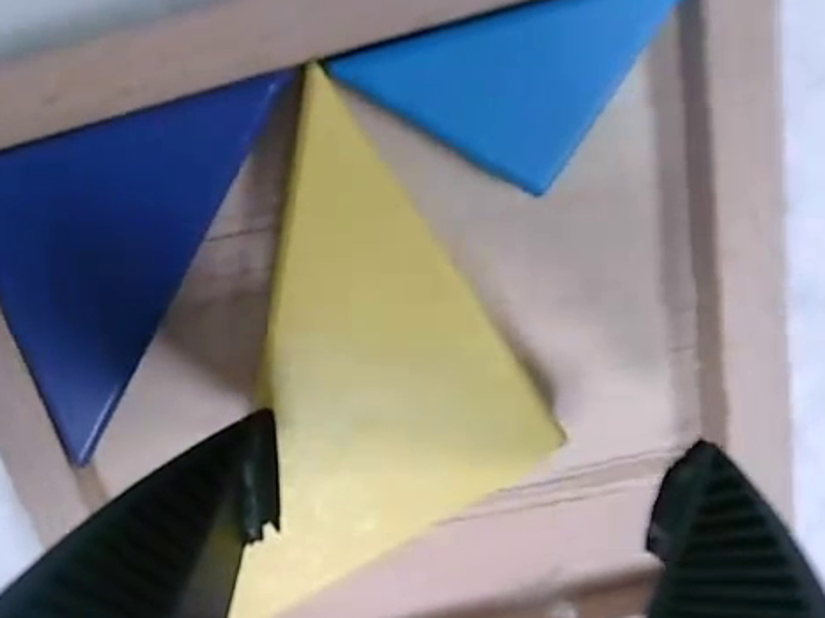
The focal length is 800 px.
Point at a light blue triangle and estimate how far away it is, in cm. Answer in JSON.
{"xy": [510, 85], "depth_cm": 11.2}
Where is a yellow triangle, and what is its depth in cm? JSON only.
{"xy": [408, 406], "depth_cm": 13.2}
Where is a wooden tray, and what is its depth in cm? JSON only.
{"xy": [632, 282], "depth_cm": 12.7}
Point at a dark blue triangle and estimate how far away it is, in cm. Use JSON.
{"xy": [85, 220], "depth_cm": 11.9}
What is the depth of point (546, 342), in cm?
13.1
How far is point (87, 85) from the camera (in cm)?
11.3
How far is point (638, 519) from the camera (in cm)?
14.4
